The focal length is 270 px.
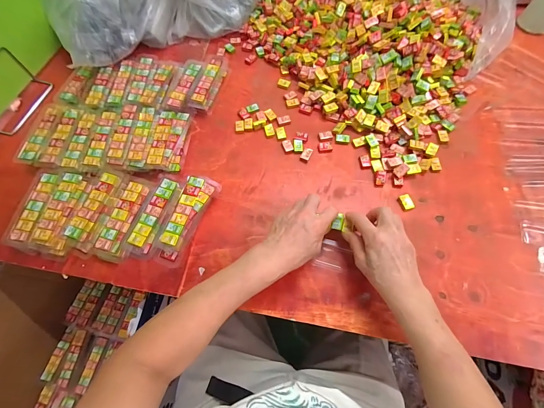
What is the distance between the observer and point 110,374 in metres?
0.264

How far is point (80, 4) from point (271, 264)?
595 mm

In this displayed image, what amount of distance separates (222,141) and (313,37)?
31.1 cm

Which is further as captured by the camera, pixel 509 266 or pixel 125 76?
pixel 125 76

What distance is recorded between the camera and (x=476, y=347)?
37.4 cm

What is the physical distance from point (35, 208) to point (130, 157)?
0.562ft

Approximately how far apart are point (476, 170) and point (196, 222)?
507 mm

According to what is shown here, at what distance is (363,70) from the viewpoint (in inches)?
20.81

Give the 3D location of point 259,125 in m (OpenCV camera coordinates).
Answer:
(-0.025, -0.156, 0.534)

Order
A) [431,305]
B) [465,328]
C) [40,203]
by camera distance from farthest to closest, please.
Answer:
[40,203]
[465,328]
[431,305]

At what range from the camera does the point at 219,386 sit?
1.479ft

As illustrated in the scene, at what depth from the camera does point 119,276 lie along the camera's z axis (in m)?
0.434

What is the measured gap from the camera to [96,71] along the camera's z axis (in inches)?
23.04

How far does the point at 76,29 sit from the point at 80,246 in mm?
411

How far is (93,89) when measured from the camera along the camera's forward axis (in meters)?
0.555

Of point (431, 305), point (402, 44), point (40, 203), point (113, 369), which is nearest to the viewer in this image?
point (113, 369)

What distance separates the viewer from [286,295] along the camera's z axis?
0.413m

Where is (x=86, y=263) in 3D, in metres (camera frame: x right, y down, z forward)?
(-0.306, 0.098, 0.444)

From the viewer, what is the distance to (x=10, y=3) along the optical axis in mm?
575

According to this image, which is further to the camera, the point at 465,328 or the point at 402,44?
the point at 402,44

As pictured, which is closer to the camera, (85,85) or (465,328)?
(465,328)

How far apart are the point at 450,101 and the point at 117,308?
892mm

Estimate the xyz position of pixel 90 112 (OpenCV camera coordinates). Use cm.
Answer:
(-37.0, -18.7, 54.8)
